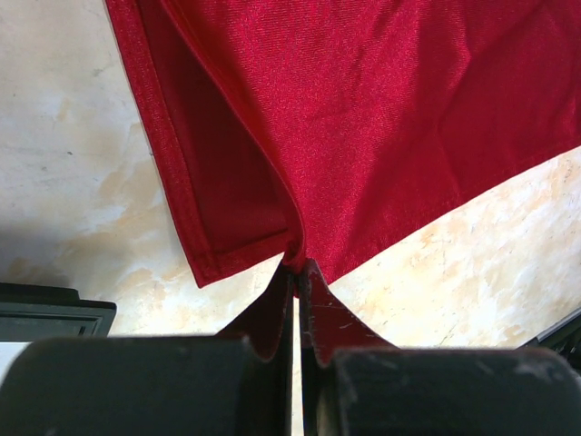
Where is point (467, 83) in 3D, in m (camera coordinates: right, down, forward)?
(0.083, -0.063, 0.181)

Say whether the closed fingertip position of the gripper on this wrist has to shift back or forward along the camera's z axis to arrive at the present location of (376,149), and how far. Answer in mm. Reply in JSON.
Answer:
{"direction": "forward", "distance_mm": 21}

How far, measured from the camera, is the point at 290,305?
10.1 centimetres

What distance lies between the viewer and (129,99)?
0.117 metres

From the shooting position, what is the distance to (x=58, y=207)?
0.121 metres

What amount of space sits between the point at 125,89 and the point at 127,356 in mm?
102

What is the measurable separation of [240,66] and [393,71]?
0.066 metres

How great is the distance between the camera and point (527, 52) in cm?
19.2

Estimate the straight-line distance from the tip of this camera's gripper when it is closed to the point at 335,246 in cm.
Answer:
4.0

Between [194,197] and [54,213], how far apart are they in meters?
0.043

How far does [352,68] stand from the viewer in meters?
0.148

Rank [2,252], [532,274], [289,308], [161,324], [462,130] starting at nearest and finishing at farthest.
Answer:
[289,308], [2,252], [161,324], [462,130], [532,274]

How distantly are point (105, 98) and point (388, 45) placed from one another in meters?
0.104

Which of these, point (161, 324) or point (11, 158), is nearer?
point (11, 158)

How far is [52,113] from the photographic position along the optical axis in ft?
0.357

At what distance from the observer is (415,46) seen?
15.8cm

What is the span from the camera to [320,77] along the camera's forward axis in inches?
5.62

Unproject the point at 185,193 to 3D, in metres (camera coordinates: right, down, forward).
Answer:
(-0.036, -0.009, 0.137)

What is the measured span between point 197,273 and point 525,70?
0.189m

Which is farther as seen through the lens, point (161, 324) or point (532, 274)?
point (532, 274)

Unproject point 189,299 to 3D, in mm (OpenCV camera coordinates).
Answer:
(-42, 33, 162)

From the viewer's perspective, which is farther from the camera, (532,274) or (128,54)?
(532,274)

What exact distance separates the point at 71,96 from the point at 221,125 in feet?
0.146

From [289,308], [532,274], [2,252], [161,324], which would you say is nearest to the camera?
[289,308]

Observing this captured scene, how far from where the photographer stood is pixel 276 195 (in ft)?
0.509

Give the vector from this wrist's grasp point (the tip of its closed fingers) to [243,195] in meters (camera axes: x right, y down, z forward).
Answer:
(-0.021, -0.028, -0.001)

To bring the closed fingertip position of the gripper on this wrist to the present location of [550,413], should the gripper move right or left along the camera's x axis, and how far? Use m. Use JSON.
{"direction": "right", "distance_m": 0.016}
